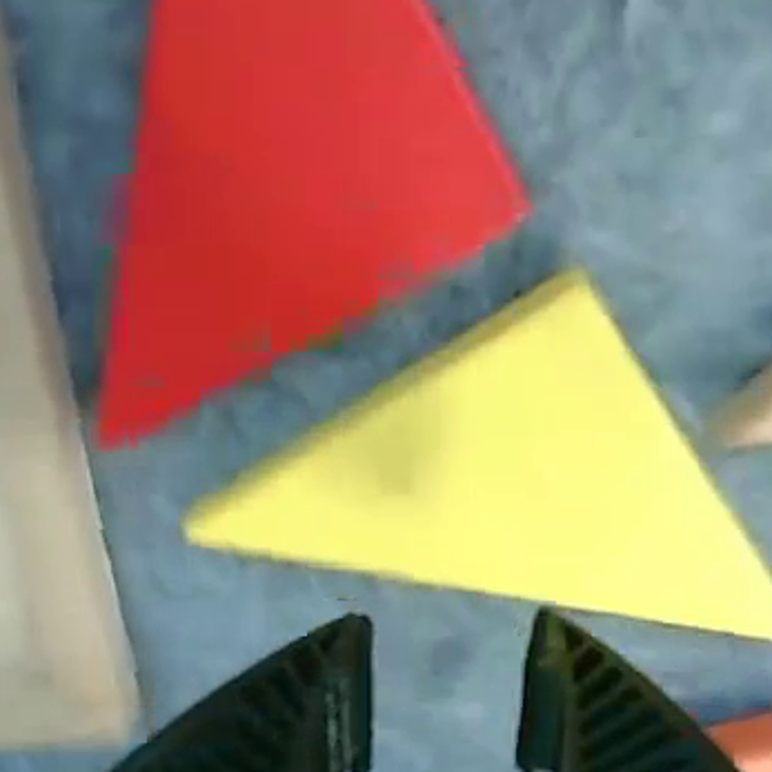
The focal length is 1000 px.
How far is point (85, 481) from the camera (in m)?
0.15
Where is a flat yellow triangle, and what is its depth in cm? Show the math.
Position in the image: (515, 470)
Endpoints: (494, 594), (546, 282)
Size in pixels = sqrt((546 - 494)**2 + (594 - 282)**2) = 316 px
Physical size ~ 4.8 cm
Distance = focal length * physical size / size in pixels = 1000 * 4.8 / 316 = 15.2 cm
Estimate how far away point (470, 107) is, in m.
0.12
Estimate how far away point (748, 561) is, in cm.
14.9
